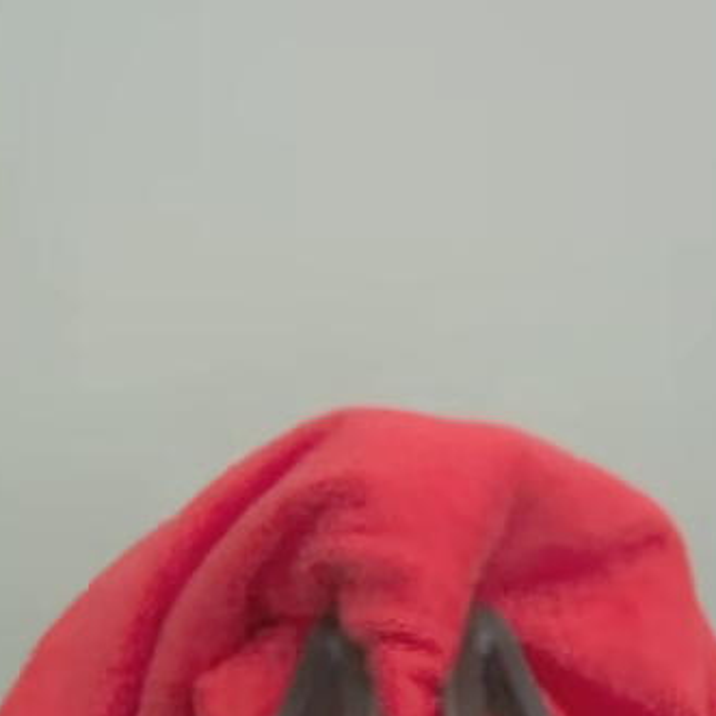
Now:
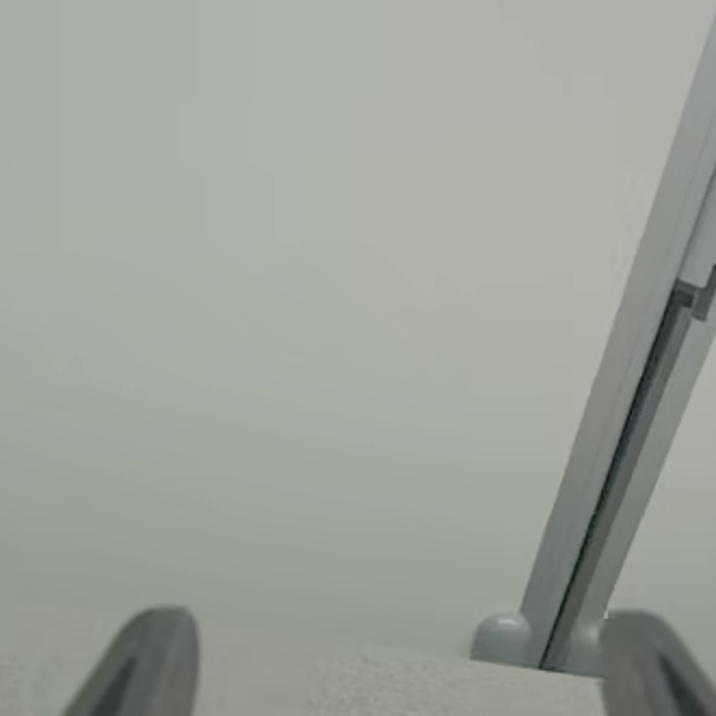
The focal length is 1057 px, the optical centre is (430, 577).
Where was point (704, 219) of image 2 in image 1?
out of view
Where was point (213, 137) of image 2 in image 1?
out of view
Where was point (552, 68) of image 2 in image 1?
out of view
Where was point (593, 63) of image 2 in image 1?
out of view
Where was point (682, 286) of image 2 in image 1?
out of view
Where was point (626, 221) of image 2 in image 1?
out of view
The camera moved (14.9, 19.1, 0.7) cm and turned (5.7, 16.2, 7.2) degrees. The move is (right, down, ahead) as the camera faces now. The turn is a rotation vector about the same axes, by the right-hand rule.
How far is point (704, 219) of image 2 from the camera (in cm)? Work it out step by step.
Same point in image 1: out of view, so can't triangulate
Depth by eye ≈ 62.9 cm
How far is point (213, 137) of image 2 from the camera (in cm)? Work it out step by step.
Same point in image 1: out of view, so can't triangulate
Depth by eye ≈ 57.6 cm
